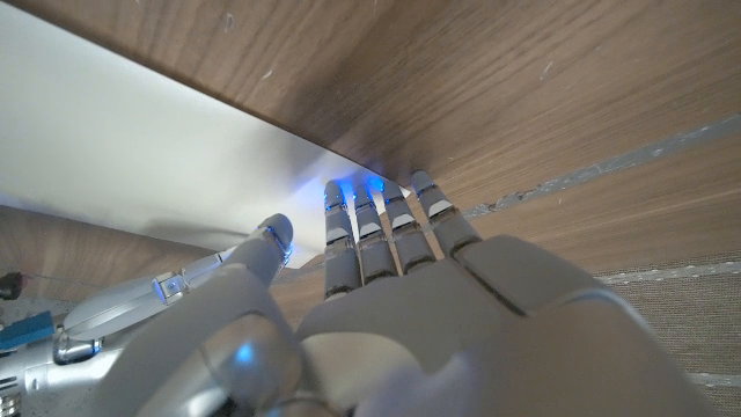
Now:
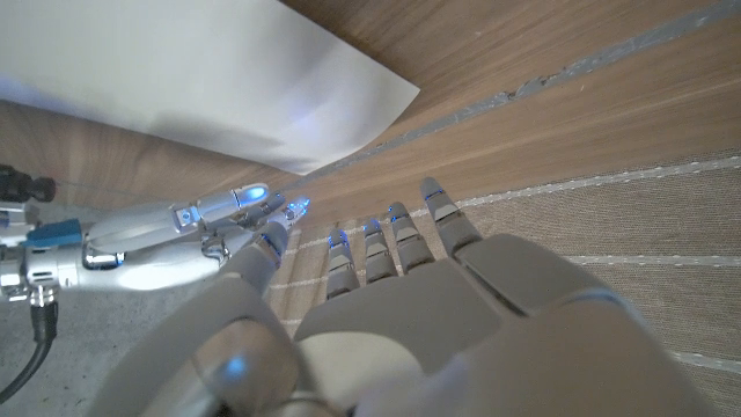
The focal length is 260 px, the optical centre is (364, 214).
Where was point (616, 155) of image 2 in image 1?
[608, 258]
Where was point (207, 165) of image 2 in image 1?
[189, 261]
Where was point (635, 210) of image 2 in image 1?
[642, 315]
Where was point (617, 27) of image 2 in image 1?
[581, 155]
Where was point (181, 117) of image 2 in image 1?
[163, 220]
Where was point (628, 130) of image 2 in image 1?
[614, 237]
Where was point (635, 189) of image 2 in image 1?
[636, 292]
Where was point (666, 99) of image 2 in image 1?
[644, 211]
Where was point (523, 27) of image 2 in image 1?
[493, 153]
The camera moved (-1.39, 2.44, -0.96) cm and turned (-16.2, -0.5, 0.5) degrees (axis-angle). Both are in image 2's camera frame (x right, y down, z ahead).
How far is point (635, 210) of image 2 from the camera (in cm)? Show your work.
Match in image 1: (642, 315)
Lens distortion: small, but non-square pixels can throw off triangulation
Depth by eye ≈ 36.0 cm
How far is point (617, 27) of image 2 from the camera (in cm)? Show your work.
Match in image 1: (581, 155)
Lens distortion: small, but non-square pixels can throw off triangulation
Depth by eye ≈ 16.2 cm
